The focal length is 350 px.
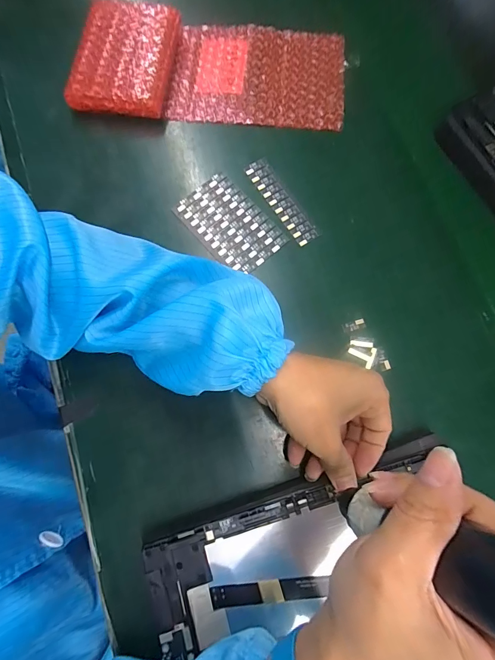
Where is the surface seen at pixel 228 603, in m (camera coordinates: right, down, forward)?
(-0.014, 0.192, 0.243)

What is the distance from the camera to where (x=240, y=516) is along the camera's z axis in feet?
0.838

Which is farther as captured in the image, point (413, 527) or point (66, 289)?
point (66, 289)

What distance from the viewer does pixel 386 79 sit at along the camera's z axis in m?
0.375

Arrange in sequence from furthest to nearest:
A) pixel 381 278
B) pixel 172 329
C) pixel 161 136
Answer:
pixel 161 136 → pixel 381 278 → pixel 172 329

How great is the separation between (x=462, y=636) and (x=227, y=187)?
34.5cm

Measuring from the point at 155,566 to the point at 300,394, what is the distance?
16.2 centimetres

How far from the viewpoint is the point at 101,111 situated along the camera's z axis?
349 millimetres

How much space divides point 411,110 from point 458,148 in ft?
0.223

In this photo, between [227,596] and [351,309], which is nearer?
[227,596]

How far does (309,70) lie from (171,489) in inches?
17.21

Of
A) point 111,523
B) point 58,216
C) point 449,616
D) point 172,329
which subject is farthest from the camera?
point 111,523

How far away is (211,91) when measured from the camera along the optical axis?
1.187ft

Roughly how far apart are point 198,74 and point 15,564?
1.514 ft

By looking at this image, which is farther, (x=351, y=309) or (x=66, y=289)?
(x=351, y=309)

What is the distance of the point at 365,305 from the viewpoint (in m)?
0.314

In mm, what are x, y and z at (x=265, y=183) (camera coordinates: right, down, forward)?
(17, -144, 340)

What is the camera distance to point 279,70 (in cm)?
37.0

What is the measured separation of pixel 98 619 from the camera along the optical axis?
307mm

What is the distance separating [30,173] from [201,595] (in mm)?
403

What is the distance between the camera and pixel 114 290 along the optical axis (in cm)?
21.8

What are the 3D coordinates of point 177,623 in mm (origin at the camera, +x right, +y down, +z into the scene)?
(-48, 203, 239)

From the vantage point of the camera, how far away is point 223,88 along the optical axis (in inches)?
14.23
